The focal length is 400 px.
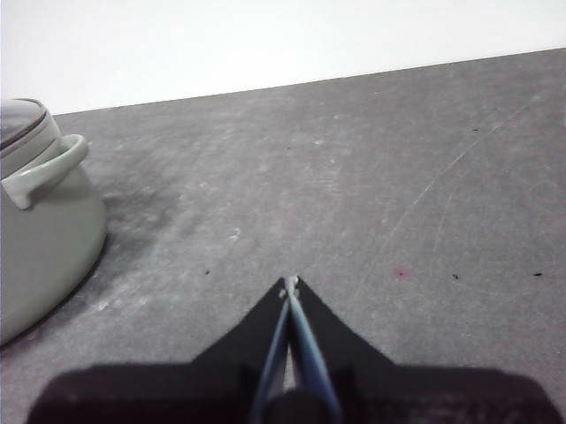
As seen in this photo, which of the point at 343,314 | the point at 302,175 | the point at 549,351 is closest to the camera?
the point at 549,351

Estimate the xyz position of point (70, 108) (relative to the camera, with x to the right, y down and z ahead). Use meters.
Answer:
(-0.490, -0.229, 0.894)

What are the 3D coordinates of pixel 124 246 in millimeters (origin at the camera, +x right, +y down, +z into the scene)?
(-165, 36, 399)

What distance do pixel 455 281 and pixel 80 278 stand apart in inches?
11.89

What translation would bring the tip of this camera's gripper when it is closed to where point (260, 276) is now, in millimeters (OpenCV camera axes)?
(-24, 28, 192)

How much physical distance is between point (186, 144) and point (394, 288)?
1.394ft

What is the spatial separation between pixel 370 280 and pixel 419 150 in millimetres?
215

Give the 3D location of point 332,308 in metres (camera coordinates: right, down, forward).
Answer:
(0.030, 0.069, 0.282)

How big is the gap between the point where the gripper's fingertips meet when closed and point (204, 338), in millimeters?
172

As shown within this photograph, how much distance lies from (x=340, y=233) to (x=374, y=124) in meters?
0.245

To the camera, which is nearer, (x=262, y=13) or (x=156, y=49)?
(x=262, y=13)

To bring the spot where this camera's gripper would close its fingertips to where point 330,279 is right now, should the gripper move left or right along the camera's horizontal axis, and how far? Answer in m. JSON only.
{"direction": "right", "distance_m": 0.031}

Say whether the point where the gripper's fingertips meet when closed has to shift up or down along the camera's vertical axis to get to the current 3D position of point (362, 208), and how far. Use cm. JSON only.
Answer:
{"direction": "up", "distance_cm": 2.8}

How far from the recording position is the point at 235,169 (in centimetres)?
50.2

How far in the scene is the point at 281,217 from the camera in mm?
392

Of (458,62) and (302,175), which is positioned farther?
(458,62)

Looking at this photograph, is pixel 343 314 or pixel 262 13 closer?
pixel 343 314

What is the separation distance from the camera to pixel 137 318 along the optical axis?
311 mm

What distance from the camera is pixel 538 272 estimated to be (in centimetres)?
27.6

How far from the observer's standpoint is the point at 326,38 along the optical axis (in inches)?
28.16

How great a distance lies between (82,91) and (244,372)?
3.141 feet

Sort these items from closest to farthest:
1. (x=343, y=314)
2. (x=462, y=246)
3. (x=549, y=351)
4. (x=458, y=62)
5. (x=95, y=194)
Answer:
(x=549, y=351), (x=343, y=314), (x=462, y=246), (x=95, y=194), (x=458, y=62)

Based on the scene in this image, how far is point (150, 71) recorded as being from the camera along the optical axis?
809mm

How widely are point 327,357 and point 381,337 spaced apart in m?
0.189

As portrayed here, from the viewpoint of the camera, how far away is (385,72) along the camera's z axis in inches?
28.54

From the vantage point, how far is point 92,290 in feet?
1.148

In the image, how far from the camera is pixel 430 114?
533 millimetres
